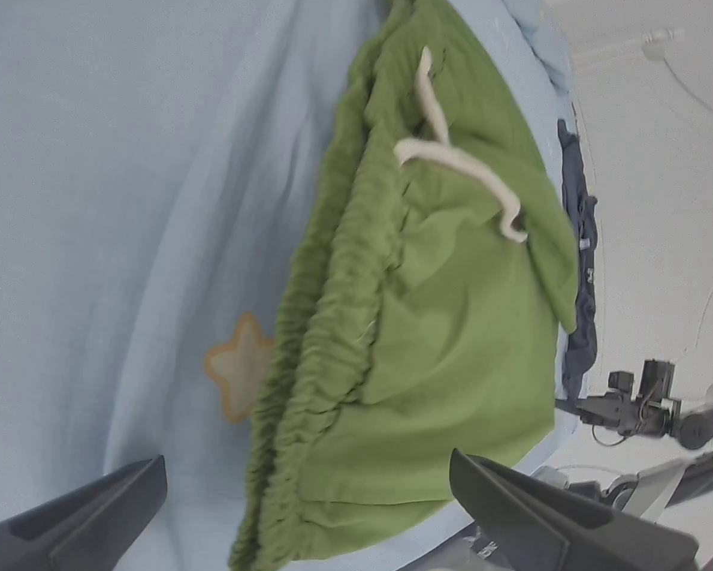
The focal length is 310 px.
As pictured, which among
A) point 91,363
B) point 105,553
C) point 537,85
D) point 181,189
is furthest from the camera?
point 537,85

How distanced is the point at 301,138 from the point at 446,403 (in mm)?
141

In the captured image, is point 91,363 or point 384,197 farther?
point 384,197

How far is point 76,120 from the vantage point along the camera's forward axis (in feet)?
0.211

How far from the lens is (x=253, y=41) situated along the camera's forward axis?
0.357 feet

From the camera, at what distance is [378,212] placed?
0.334 feet

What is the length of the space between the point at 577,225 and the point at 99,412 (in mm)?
843

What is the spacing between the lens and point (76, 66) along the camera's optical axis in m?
0.062

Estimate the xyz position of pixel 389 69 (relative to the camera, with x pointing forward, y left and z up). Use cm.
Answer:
(12.6, -1.7, 9.7)

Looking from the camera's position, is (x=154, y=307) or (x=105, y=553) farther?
(x=154, y=307)

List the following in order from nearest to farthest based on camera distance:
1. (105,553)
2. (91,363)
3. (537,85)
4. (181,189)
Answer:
(105,553), (91,363), (181,189), (537,85)

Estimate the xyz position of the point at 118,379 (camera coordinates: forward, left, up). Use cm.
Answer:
(7.0, 6.7, -2.7)

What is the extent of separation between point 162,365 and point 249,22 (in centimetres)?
14.4

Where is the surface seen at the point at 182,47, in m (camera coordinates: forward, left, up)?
(0.088, 0.061, 0.090)

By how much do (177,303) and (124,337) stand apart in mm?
19

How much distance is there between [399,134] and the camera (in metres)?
0.133

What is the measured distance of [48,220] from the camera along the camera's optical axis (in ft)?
0.195

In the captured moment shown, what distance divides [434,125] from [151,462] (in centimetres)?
17.9

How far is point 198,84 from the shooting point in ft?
0.305

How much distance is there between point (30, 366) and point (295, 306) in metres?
0.079

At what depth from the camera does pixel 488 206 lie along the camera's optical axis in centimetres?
17.8

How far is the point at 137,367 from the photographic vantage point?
75 millimetres

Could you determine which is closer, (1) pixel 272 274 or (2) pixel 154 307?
(2) pixel 154 307
